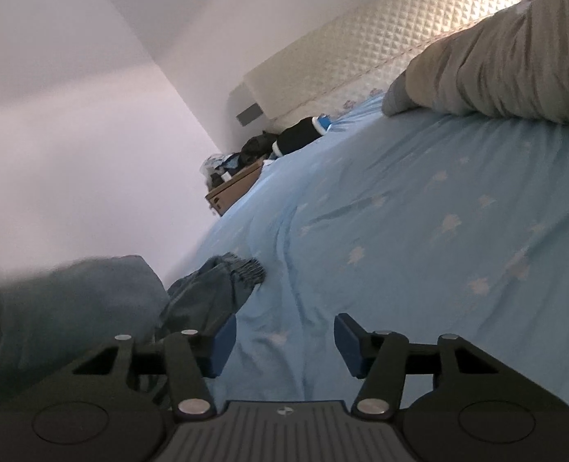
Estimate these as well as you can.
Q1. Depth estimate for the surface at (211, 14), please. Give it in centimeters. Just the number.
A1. 150.9

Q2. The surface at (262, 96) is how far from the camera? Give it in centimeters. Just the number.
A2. 168.7

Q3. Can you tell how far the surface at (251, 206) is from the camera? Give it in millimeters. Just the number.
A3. 994

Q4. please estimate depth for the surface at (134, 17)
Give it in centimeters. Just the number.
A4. 157.2

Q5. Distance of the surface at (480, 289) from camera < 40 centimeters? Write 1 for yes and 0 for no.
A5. 1

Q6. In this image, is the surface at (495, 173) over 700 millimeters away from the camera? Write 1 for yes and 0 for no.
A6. 0

